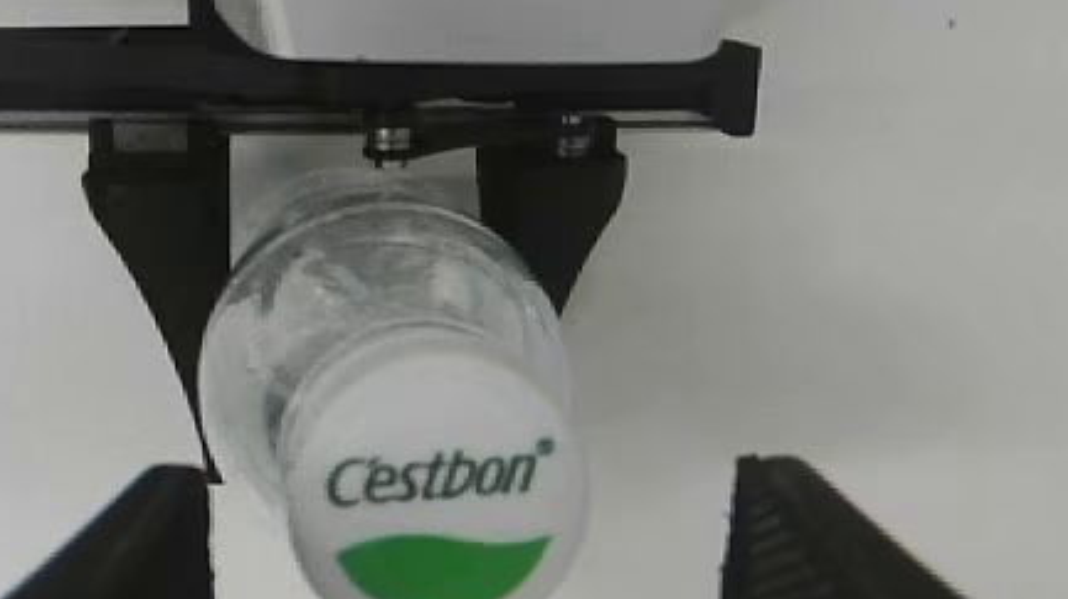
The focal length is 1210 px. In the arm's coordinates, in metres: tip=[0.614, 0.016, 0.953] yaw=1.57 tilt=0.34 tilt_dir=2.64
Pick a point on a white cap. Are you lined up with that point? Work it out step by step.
White cap: at (442, 506)
Going straight down, the gripper lands at: (456, 516)
Error right in the picture ~ -0.001 m
Error up in the picture ~ 0.001 m
Picture right, in the arm's axes = (cos(yaw), sin(yaw)) = (cos(1.57), sin(1.57)) = (0.001, 1.000)
Picture up, in the arm's axes = (-sin(yaw), cos(yaw)) = (-1.000, 0.001)
Move = error right * picture right + error up * picture up = -0.001 * (0.001, 1.000) + 0.001 * (-1.000, 0.001) = (-0.001, -0.001) m
Goal = tip + move = (0.614, 0.016) + (-0.001, -0.001) = (0.613, 0.015) m
Length of the move = sqrt((-0.001)**2 + (-0.001)**2) = 0.001 m
Lined up (within 0.02 m)? 0.001 < 0.02, so yes
